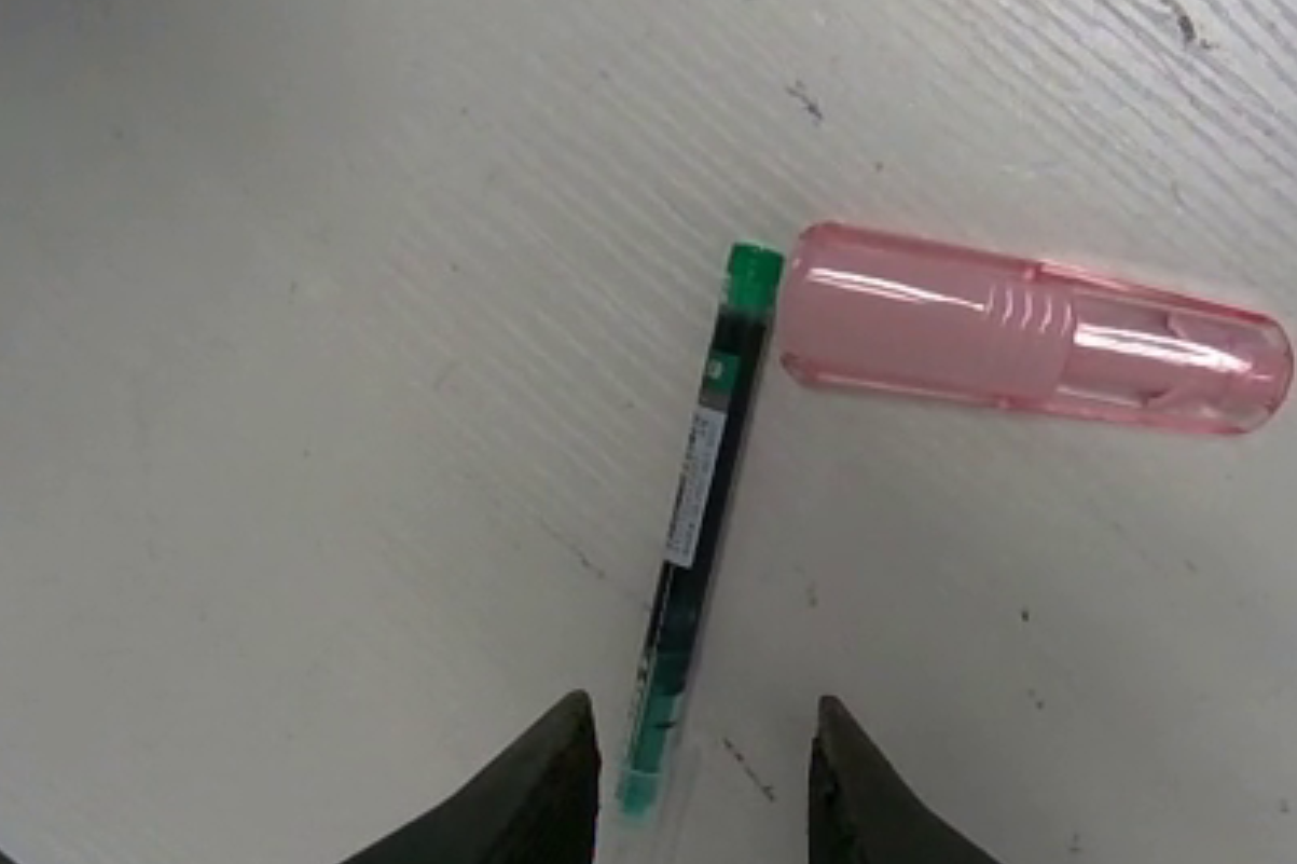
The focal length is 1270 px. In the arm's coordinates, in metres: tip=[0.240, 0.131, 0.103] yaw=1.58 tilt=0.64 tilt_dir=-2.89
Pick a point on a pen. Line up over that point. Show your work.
Pen: at (758, 270)
Spot straight below the gripper: (811, 537)
Error right in the image ≈ -0.010 m
Error up in the image ≈ 0.049 m
Image right, in the arm's axes = (cos(yaw), sin(yaw)) = (cos(1.58), sin(1.58)) = (-0.009, 1.000)
Image up, in the arm's axes = (-sin(yaw), cos(yaw)) = (-1.000, -0.009)
Move = error right × image right + error up × image up = -0.010 × (-0.009, 1.000) + 0.049 × (-1.000, -0.009) = (-0.049, -0.010) m
New position = tip + move = (0.240, 0.131) + (-0.049, -0.010) = (0.191, 0.121) m
Length of the move = √((-0.049)² + (-0.010)²) = 0.050 m
Lined up to begin with (within 0.02 m)? 0.050 ≥ 0.02, so no
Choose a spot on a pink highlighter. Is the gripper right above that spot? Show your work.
Pink highlighter: at (887, 312)
Spot straight below the gripper: (811, 537)
Error right in the image ≈ 0.014 m
Error up in the image ≈ 0.043 m
Image right, in the arm's axes = (cos(yaw), sin(yaw)) = (cos(1.58), sin(1.58)) = (-0.009, 1.000)
Image up, in the arm's axes = (-sin(yaw), cos(yaw)) = (-1.000, -0.009)
Move = error right × image right + error up × image up = 0.014 × (-0.009, 1.000) + 0.043 × (-1.000, -0.009) = (-0.043, 0.014) m
New position = tip + move = (0.240, 0.131) + (-0.043, 0.014) = (0.197, 0.145) m
Length of the move = √((-0.043)² + 0.014²) = 0.045 m
Lined up (within 0.02 m)? 0.045 ≥ 0.02, so no
